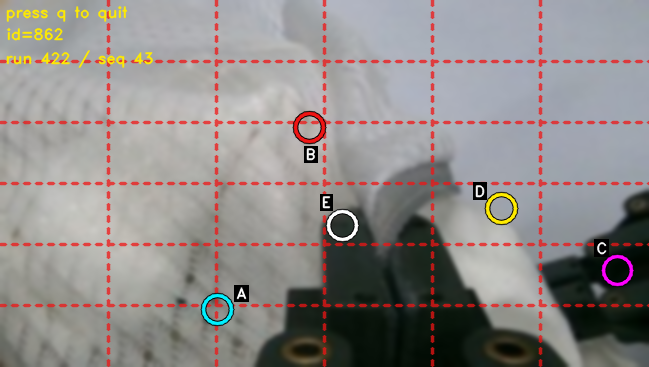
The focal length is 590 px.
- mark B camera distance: 14.4 cm
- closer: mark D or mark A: mark A
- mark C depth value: 20.7 cm
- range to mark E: 11.6 cm
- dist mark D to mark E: 18.7 cm
